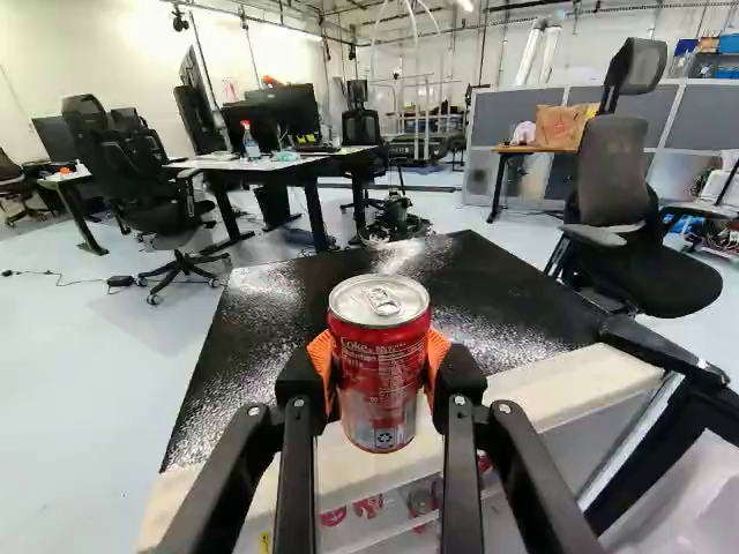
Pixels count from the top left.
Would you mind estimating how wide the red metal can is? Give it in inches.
1.9 inches.
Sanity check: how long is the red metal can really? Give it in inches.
4.4 inches.
